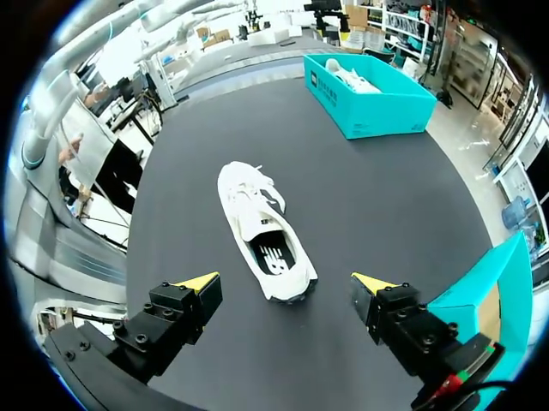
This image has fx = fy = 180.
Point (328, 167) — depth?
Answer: ~388 mm
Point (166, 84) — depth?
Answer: ~1297 mm
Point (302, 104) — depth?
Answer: ~520 mm
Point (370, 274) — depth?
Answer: ~276 mm
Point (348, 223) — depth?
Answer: ~324 mm
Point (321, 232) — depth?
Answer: ~323 mm
